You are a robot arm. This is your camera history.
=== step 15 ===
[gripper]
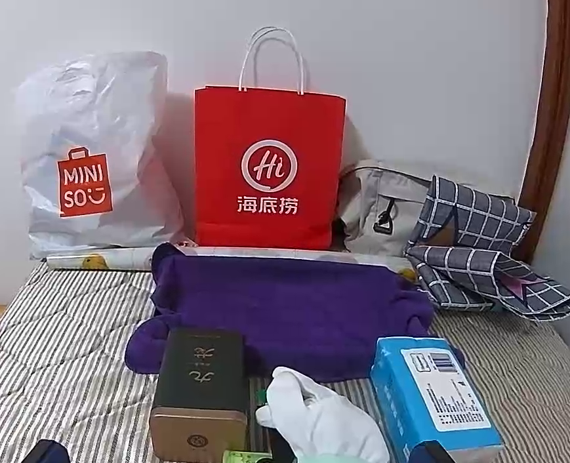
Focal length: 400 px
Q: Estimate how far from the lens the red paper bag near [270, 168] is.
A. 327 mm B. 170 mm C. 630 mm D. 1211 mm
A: C
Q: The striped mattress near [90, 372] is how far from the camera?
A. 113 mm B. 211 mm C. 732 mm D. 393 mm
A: D
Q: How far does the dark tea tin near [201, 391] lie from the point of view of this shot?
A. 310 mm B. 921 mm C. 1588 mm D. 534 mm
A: A
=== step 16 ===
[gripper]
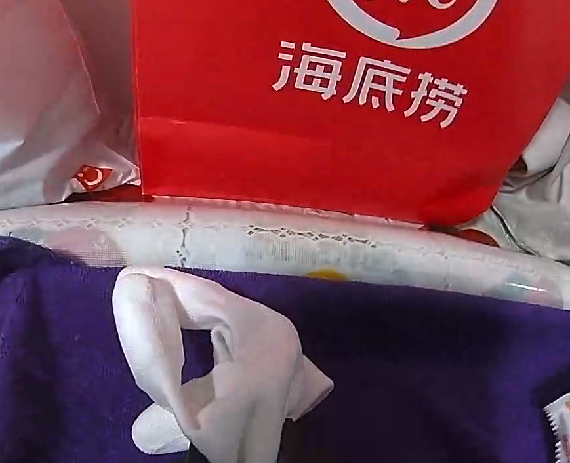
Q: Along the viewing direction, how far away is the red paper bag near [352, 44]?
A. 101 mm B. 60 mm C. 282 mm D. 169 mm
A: D
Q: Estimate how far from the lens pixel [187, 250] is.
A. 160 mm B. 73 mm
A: A
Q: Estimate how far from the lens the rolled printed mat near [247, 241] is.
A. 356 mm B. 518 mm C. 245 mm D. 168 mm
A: D
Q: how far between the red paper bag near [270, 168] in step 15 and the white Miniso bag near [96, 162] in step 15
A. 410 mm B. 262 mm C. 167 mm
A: B
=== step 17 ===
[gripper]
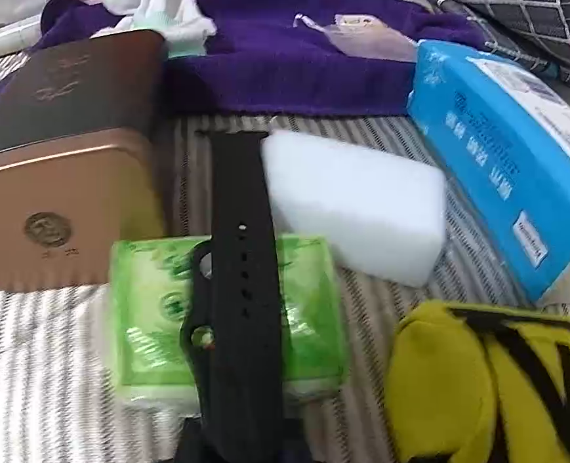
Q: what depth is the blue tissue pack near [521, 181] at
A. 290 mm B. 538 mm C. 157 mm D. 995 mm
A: C
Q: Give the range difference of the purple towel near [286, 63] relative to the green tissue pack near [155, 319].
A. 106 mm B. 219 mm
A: A
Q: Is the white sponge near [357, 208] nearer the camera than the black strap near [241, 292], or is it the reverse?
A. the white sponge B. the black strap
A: B
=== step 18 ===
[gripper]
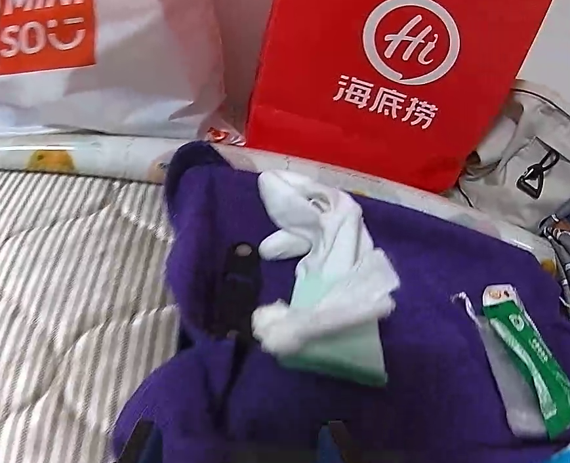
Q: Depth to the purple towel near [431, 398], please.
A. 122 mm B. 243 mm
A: B
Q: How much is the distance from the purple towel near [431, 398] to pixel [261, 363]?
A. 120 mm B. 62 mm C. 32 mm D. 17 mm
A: A
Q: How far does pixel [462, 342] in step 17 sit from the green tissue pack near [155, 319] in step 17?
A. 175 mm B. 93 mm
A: B
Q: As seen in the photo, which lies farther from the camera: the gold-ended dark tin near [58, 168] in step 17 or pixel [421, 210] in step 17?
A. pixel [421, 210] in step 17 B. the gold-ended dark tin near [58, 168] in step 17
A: A
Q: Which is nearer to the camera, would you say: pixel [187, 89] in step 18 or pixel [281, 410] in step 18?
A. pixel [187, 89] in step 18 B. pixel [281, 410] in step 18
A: B
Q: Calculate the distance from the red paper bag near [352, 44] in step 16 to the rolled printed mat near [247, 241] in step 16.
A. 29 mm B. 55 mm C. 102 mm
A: C
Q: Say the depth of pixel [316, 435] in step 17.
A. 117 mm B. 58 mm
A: A
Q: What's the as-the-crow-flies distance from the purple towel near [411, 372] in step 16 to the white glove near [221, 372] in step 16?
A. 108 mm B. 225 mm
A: A
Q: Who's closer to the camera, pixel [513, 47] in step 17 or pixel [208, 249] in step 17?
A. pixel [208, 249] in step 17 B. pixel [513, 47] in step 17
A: A
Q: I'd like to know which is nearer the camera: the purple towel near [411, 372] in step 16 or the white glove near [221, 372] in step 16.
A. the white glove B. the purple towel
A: A
